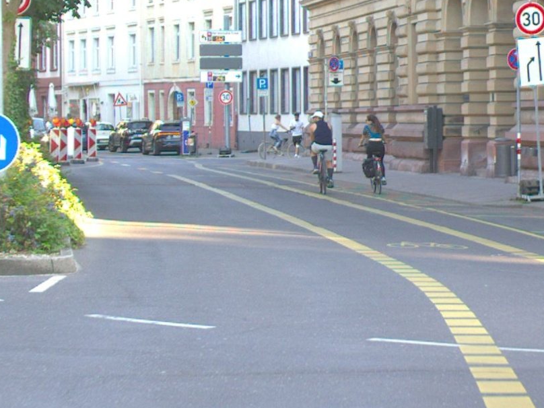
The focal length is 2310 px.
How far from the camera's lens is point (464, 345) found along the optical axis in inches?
612

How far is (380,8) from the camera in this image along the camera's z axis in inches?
2944

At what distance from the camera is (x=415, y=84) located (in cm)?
6984

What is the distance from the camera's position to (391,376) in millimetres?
13666

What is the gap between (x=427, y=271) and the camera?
23279mm

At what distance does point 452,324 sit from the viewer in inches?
677

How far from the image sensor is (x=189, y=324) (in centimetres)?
1701

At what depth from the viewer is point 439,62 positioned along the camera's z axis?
60.6m

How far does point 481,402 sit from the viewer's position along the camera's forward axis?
12.5 metres
